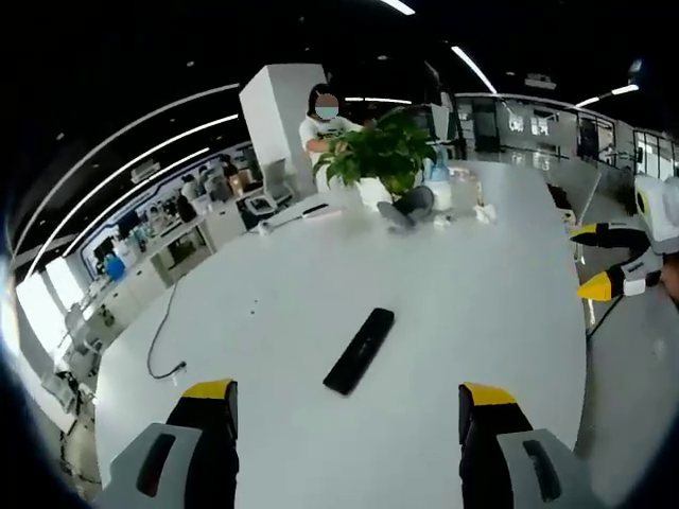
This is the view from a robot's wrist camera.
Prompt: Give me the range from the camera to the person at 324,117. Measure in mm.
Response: 1174mm.

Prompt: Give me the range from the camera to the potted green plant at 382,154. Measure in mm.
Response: 540mm.

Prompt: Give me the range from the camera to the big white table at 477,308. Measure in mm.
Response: 315mm.

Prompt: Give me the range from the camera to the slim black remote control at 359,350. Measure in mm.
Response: 302mm.

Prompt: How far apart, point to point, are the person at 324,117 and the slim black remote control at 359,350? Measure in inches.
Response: 56.1in.

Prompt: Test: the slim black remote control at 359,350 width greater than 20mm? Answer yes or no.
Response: Yes.

